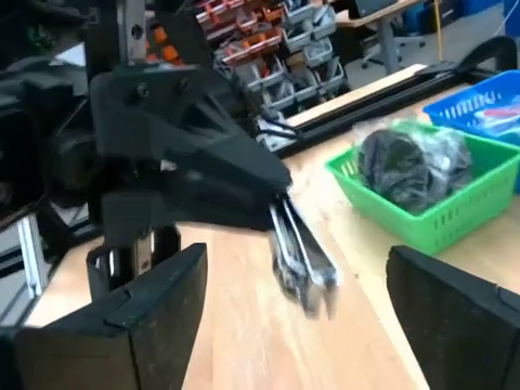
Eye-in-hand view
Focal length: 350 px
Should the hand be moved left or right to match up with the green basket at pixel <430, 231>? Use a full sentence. Aligning the TCP with the green basket at pixel <430, 231> requires a shift to the right.
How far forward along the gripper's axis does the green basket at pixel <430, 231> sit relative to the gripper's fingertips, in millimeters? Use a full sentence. Along where the gripper points, the separation between its tips and the green basket at pixel <430, 231> is 153 millimeters.
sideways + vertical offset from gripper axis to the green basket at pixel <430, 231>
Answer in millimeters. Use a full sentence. The alignment correction needed for the green basket at pixel <430, 231> in the gripper's own frame is 124 millimeters to the right and 67 millimeters down.
